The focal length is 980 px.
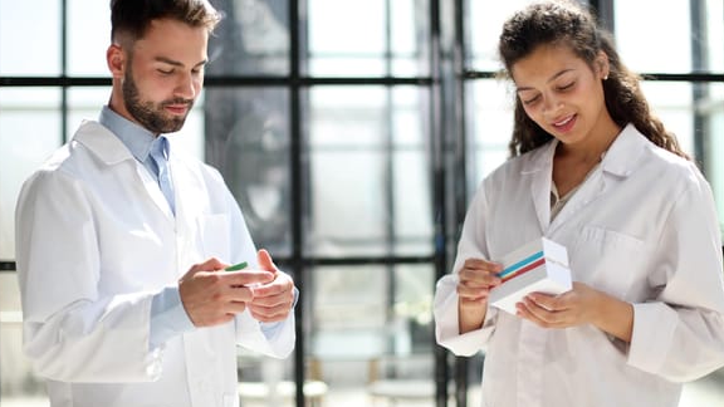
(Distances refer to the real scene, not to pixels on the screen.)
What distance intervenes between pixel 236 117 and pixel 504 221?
2.94 feet

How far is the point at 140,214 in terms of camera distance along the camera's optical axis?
5.87ft

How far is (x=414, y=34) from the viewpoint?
2648 millimetres

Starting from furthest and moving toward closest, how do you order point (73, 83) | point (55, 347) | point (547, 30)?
point (73, 83)
point (547, 30)
point (55, 347)

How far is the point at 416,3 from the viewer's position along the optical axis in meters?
2.64

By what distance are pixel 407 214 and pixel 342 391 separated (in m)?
0.51

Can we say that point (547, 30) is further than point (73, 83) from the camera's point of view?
No

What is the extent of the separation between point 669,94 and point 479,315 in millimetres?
1142

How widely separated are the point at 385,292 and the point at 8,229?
101 cm

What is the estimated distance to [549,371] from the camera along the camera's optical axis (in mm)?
1884

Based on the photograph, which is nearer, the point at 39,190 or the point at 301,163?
the point at 39,190

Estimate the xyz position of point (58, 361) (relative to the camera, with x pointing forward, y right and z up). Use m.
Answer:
(1.61, -0.50, -0.26)

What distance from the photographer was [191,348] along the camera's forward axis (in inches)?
70.9

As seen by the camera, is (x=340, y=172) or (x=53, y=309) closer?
(x=53, y=309)

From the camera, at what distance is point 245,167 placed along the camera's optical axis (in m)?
2.60

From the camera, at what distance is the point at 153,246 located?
1.77m

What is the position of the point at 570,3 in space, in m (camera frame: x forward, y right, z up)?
(2.01, 0.43, 0.41)

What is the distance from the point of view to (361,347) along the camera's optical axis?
264cm

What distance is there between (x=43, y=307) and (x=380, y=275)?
1175mm

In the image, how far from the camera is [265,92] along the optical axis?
2614 millimetres

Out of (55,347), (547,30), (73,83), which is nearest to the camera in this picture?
(55,347)

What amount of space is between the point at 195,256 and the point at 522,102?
2.39 ft

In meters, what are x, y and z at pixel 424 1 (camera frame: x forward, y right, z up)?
(2.64, 0.17, 0.54)
